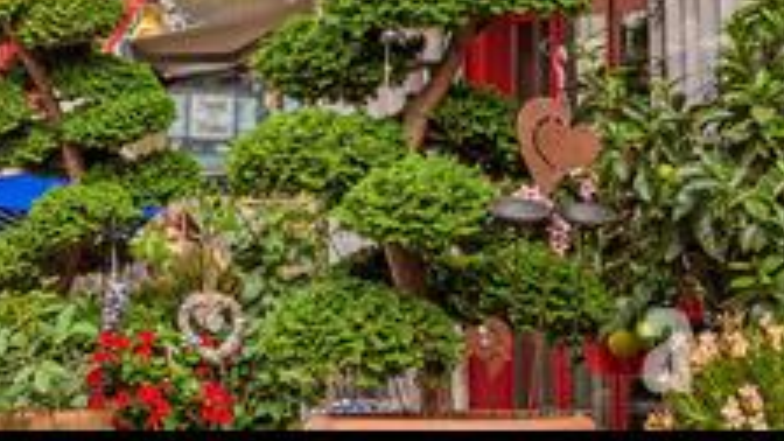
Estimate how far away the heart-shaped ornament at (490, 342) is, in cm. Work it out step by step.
Endpoints: (492, 318), (492, 373)
Physical size ≈ 22.8 cm
Apparent size = 373 - 318 = 55 px
Focal length ≈ 2700 px
Distance from the camera = focal length × physical size / apparent size = 2700 × 22.8 / 55 = 1119.3 cm
